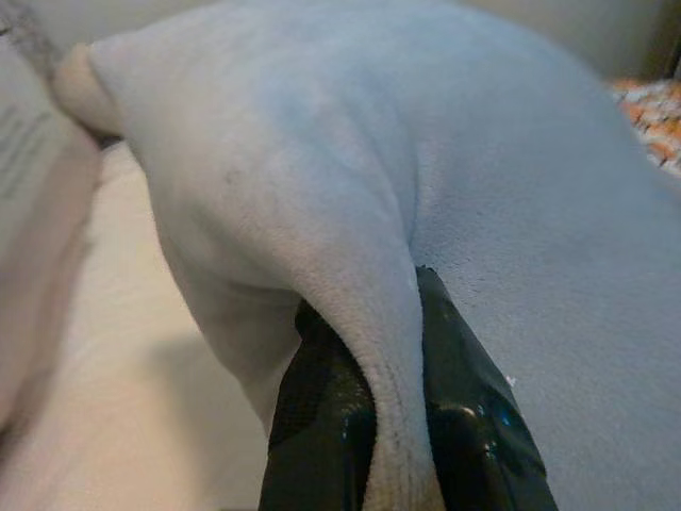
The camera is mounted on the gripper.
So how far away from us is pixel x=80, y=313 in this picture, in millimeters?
I'd say 500 mm.
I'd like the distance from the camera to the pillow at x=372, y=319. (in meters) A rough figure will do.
Maybe 0.06 m.
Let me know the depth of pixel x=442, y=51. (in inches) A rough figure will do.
The depth is 5 in.
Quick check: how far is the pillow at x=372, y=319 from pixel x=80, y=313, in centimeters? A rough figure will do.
approx 54 cm
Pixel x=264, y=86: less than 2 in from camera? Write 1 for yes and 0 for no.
0
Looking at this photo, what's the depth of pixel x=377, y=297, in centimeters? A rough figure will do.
That's 6 cm.
